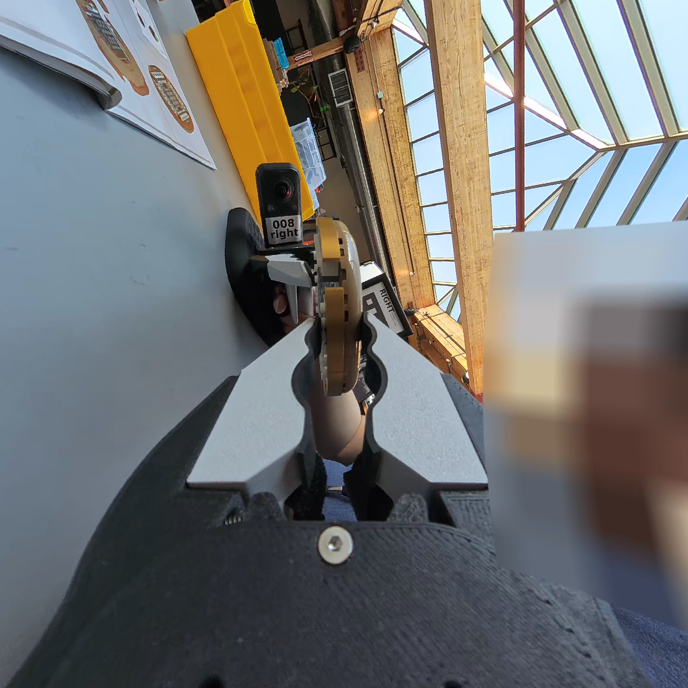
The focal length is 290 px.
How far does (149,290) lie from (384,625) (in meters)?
0.17

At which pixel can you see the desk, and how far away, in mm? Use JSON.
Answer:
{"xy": [93, 260], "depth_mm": 125}

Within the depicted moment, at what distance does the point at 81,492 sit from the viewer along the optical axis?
9.1 centimetres

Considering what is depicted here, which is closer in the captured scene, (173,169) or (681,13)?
(173,169)

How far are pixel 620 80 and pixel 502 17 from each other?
2.02 meters

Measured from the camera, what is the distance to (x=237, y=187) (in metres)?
0.44

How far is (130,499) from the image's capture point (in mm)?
61

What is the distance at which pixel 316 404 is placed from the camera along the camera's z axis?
16.66 inches

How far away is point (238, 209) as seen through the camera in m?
0.36

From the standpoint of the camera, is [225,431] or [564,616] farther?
[225,431]

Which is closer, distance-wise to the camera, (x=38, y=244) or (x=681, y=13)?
(x=38, y=244)

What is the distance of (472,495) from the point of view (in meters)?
0.06

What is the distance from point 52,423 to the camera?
89 millimetres

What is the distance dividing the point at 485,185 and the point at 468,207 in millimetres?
347

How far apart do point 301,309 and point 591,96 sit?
6936 mm

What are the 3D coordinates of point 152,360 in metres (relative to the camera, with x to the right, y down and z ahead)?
(-0.094, 0.008, 0.142)

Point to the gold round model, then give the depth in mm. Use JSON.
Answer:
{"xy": [337, 316], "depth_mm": 128}

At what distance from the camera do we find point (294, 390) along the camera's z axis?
0.09 meters

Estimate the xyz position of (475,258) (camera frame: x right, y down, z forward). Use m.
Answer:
(2.160, -1.402, 4.735)
